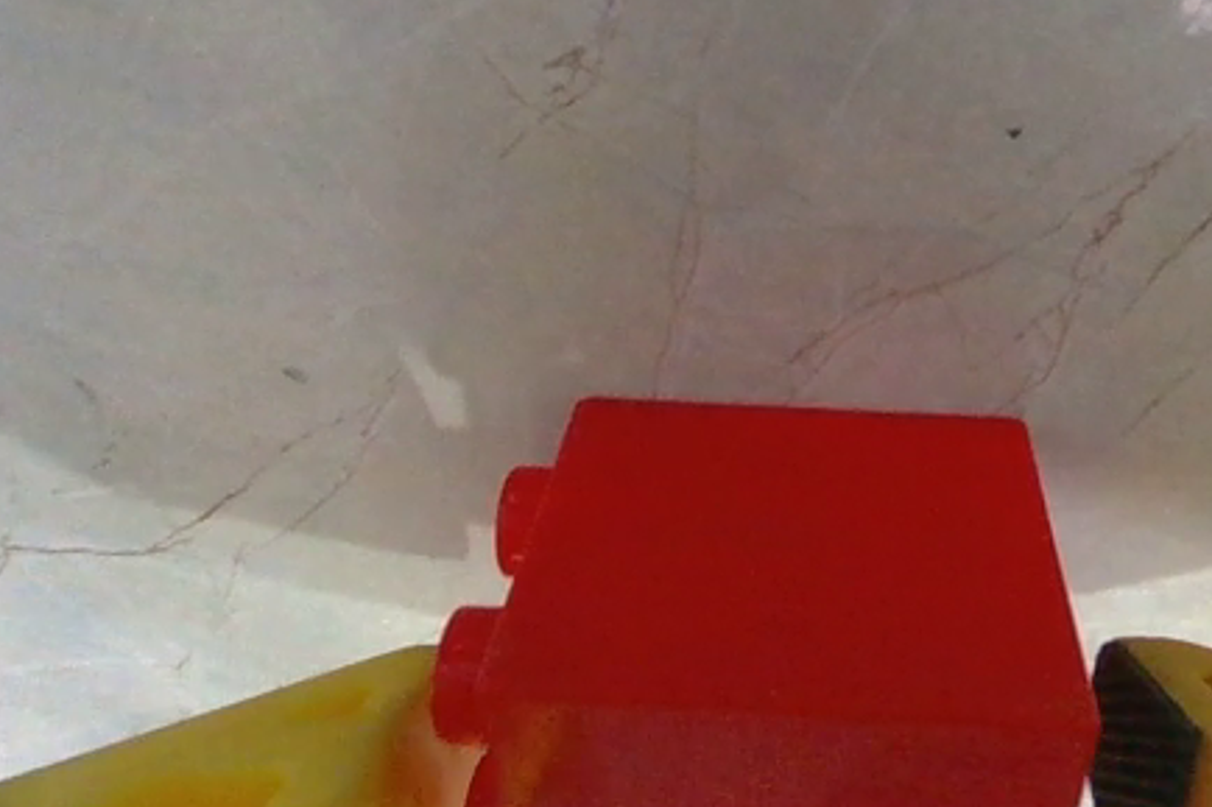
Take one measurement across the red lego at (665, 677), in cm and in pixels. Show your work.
Actual span ≈ 4.5 cm
Edge pixels: (437, 677), (1084, 677)
Span in the image = 1084 - 437 = 647 px
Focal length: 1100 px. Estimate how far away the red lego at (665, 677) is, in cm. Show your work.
Distance from the camera = focal length · actual span / span in the image = 1100 · 4.5 / 647 = 7.7 cm
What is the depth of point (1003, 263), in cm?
8.6
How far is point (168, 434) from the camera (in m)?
0.10
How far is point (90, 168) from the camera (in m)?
0.09
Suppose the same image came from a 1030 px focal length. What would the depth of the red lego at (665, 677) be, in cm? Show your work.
Distance from the camera = focal length · actual span / span in the image = 1030 · 4.5 / 647 = 7.2 cm
